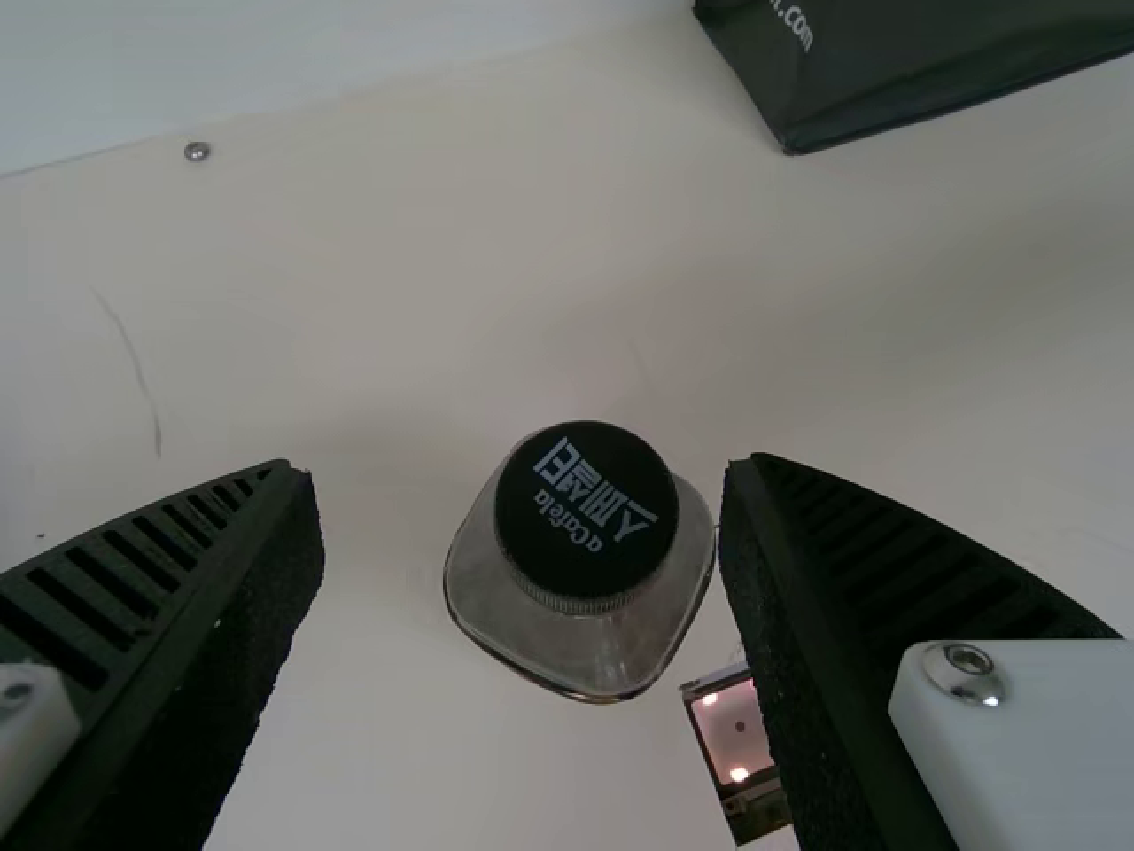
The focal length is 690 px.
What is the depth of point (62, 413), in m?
0.33
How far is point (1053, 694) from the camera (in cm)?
6.4
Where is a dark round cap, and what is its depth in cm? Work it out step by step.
Location: (585, 491)
Edges: (548, 430), (628, 600)
Size in the image = √((628 - 548)² + (600 - 430)²) = 188 px
Actual size ≈ 3.9 cm
Depth = focal length · actual size / size in the image = 690 · 3.9 / 188 = 14.3 cm
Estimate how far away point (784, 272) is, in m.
0.36
